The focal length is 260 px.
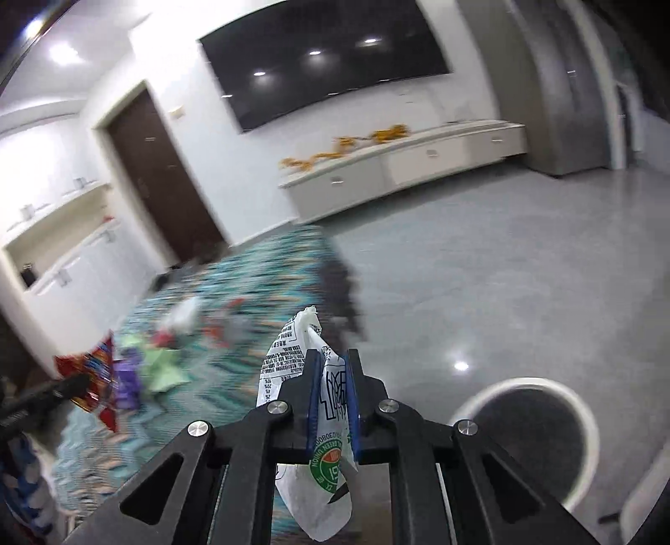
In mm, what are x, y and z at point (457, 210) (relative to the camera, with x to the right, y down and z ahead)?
(726, -468, 1293)

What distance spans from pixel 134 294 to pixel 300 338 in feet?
8.453

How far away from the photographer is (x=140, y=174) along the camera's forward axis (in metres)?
1.928

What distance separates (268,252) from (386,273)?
0.724 m

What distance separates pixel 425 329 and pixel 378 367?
19.7 cm

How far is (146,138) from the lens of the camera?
172.8cm

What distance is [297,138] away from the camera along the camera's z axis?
1.500 m

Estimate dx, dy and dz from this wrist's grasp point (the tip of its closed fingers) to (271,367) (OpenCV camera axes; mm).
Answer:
(-33, 4, 3)

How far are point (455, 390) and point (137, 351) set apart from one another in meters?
0.694

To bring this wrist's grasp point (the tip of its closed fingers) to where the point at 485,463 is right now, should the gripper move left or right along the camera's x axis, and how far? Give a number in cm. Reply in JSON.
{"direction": "right", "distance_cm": 4.5}

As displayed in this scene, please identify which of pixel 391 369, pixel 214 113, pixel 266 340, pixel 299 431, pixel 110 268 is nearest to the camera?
pixel 299 431

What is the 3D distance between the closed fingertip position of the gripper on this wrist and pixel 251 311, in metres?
0.224

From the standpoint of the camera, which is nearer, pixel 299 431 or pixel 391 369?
pixel 299 431

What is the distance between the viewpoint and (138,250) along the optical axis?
2107 millimetres

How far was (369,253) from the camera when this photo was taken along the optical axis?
1265mm

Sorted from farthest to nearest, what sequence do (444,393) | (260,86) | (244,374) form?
(260,86), (444,393), (244,374)

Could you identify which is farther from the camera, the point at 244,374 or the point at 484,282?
the point at 484,282

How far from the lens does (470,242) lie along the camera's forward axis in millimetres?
1035

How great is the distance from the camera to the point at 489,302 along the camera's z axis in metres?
0.755

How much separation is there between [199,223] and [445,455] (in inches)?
108.55

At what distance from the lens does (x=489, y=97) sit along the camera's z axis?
1313 millimetres

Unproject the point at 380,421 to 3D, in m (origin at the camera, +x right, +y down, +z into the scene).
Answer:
(0.016, 0.042, 0.075)

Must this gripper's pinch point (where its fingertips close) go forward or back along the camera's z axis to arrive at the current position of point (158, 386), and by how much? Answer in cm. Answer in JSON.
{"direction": "forward", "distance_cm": 12.0}

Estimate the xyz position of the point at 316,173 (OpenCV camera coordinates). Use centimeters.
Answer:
(-8.2, -69.0, 139.2)

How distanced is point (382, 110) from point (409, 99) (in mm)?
224

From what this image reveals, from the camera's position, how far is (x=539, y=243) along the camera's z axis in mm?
844
